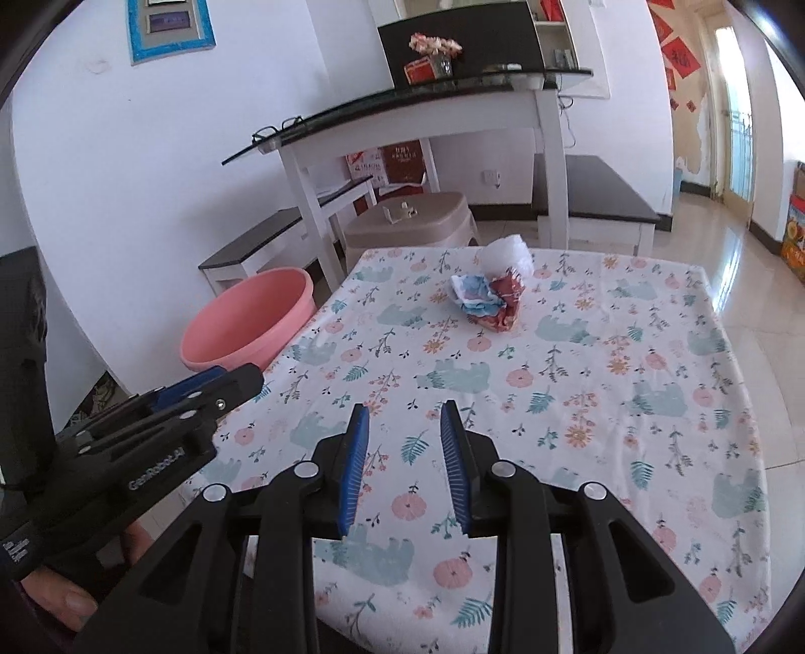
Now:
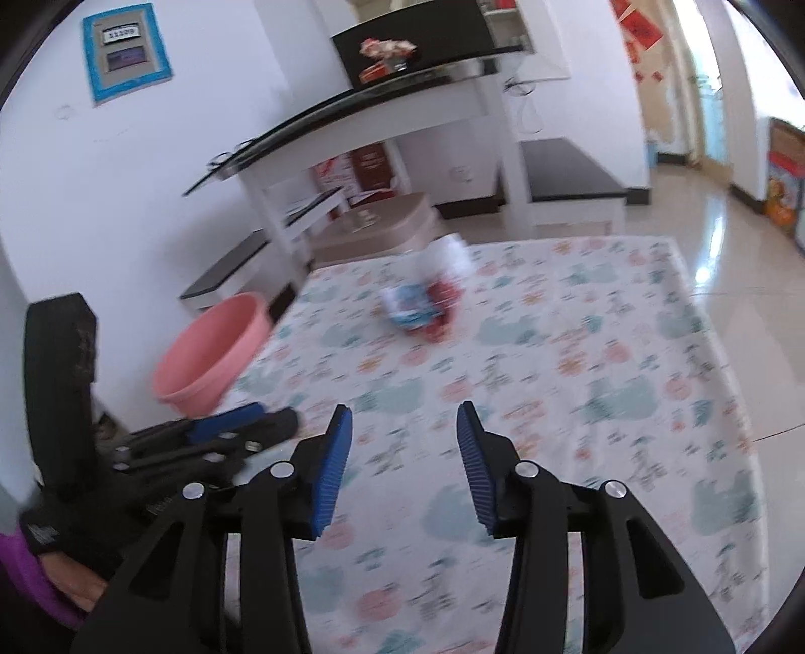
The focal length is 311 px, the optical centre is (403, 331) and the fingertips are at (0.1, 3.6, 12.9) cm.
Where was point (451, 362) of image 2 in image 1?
[514, 351]
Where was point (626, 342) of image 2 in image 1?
[662, 352]
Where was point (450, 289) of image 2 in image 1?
[516, 284]
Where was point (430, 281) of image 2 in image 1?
[495, 275]
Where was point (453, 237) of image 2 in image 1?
[517, 238]
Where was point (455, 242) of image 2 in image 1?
[519, 243]
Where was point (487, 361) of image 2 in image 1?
[547, 354]
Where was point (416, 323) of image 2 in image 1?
[482, 312]
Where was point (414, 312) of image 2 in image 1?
[480, 301]
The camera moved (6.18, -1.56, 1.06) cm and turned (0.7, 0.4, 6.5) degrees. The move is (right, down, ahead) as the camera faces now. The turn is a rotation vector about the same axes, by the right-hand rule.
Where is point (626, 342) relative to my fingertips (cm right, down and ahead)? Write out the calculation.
In image 1: (662, 352)
Lens distortion: too large to triangulate
Estimated depth ≈ 21.4 cm
Right of the camera ≈ 18.9 cm
Down from the camera ≈ 0.9 cm
From the fingertips = (right, down, depth) - fingertips = (18.9, 0.9, 21.4) - (0.1, 3.6, 12.9) = (18.8, -2.7, 8.5) cm
Would the fingertips close on that exact spot? no
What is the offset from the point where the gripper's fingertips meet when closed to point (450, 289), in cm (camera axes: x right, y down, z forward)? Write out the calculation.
In image 1: (516, 284)
Lens distortion: too large to triangulate
Estimated depth ≈ 29.4 cm
Right of the camera = (x - centre x) * depth / focal length = (450 - 403) * 29.4 / 311 = 4.4 cm
Down from the camera = (y - centre y) * depth / focal length = (289 - 331) * 29.4 / 311 = -4.0 cm
From the fingertips = (right, down, depth) - fingertips = (4.4, -4.0, 29.4) - (0.1, 3.6, 12.9) = (4.3, -7.6, 16.5) cm
Would the fingertips close on that exact spot? no
